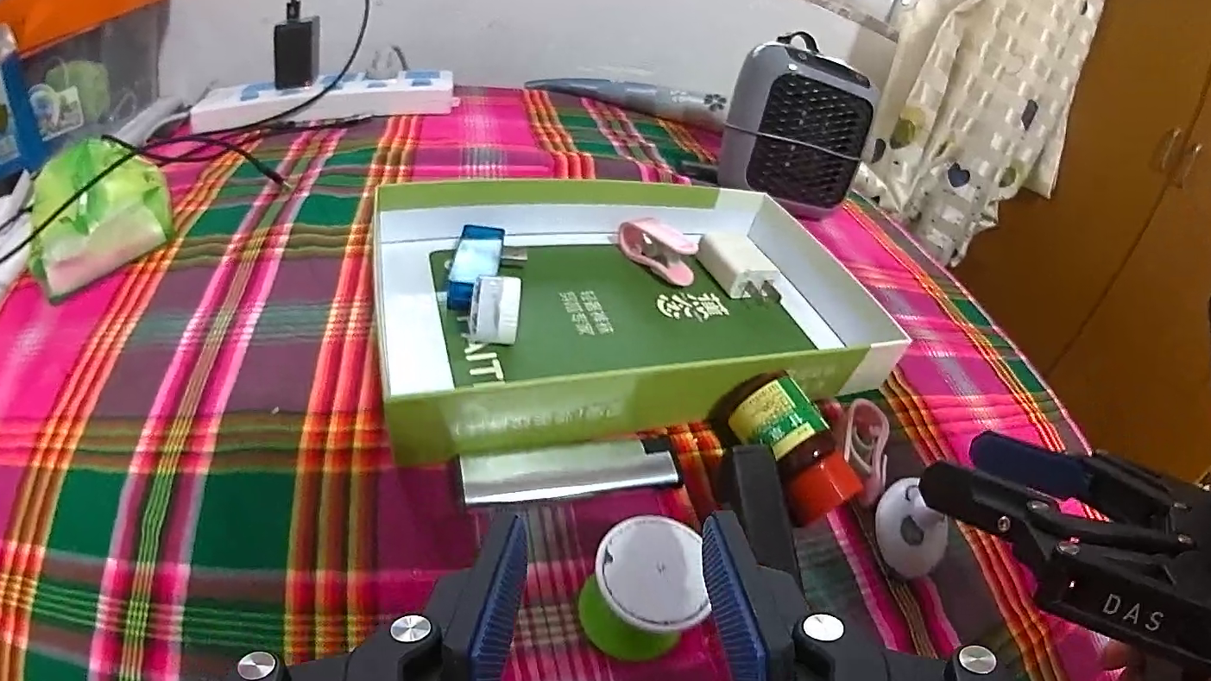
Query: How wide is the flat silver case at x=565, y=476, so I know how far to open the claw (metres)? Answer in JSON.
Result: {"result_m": 0.019}
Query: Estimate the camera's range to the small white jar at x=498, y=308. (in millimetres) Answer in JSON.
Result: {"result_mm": 200}
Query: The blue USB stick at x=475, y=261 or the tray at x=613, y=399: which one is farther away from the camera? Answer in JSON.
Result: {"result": "blue USB stick"}
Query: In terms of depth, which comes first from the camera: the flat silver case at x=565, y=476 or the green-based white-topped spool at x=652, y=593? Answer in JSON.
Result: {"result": "green-based white-topped spool"}
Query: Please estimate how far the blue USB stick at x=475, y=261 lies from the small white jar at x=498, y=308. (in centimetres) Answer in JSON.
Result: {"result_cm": 4.7}
